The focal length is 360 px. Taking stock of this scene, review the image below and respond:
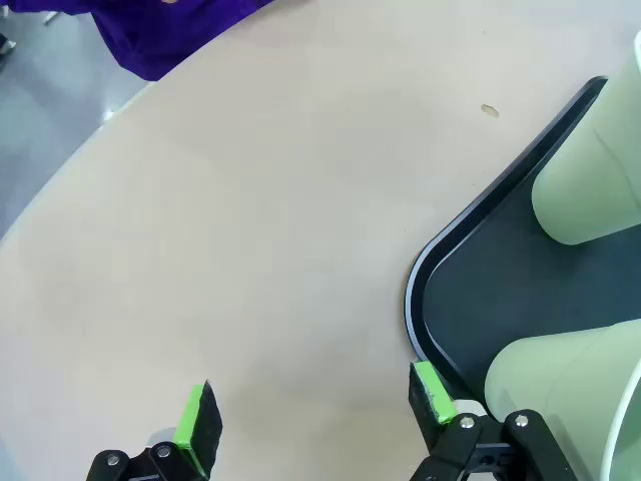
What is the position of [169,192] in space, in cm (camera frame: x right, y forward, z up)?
(-10.9, 25.7, 4.2)

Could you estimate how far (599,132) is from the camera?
139 mm

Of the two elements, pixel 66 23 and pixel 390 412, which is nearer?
pixel 390 412

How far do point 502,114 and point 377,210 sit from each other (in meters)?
0.14

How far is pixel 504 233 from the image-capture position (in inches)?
9.05

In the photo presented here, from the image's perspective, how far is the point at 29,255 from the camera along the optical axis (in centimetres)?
25.7

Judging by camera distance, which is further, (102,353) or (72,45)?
(72,45)

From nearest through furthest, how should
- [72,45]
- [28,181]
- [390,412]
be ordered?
[390,412], [28,181], [72,45]

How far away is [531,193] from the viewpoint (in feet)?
0.77

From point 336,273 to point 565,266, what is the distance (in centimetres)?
17.1

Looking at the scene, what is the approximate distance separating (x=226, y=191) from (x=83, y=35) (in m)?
2.04

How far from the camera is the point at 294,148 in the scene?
25.7 centimetres

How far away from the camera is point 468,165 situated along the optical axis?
9.72 inches

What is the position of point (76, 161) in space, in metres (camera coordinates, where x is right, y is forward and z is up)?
(-0.214, 0.271, 0.077)

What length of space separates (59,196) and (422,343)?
0.32 meters

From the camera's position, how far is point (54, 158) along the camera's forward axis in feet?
4.24

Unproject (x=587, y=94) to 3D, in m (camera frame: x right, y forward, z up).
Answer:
(0.253, 0.249, 0.143)

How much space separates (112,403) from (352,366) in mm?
182

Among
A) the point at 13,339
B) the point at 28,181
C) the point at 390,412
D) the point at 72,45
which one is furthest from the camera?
the point at 72,45

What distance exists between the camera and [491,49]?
270 mm

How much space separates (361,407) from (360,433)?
0.060ft

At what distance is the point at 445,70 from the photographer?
0.27 metres

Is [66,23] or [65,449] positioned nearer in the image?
[65,449]
